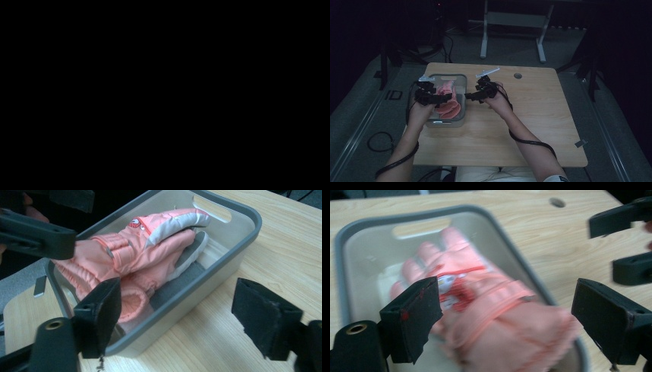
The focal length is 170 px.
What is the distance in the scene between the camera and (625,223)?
0.177 metres

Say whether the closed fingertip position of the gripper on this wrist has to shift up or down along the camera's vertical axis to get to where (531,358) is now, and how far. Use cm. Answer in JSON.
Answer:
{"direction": "down", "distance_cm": 3.8}

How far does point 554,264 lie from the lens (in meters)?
0.342

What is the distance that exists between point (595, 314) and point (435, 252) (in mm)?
153

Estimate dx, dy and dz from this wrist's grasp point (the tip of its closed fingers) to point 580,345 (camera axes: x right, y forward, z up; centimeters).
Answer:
(8.1, 5.1, -5.7)

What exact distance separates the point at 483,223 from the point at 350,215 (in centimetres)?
26.6

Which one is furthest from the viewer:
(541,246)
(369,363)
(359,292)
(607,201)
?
(607,201)

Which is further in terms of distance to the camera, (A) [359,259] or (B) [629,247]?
(B) [629,247]

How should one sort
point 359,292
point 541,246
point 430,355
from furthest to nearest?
point 541,246 → point 430,355 → point 359,292

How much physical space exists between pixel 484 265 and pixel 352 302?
13.3cm

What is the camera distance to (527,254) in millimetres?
345

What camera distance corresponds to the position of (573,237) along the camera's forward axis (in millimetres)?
404

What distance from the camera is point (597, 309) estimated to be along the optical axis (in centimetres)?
7.7

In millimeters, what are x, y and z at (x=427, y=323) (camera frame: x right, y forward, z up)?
(-31, 80, -21)

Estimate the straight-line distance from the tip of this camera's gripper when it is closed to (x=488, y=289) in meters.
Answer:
0.016

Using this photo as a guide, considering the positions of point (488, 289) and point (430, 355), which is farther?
point (430, 355)

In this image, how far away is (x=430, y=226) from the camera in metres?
0.254

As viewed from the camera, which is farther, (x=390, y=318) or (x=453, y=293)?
(x=453, y=293)

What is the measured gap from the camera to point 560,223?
16.75 inches

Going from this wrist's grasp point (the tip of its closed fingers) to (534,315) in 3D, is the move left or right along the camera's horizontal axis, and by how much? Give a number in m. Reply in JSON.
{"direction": "right", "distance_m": 0.018}

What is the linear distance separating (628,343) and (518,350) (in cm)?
5.5

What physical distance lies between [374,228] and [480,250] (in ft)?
0.519

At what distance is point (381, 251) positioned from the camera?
238 millimetres

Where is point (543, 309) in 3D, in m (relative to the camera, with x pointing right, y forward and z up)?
(0.035, 0.111, -0.019)

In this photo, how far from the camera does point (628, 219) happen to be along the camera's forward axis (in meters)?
0.174

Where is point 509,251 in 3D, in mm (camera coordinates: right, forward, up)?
(25, 226, 41)

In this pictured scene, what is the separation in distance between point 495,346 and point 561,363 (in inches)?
4.40
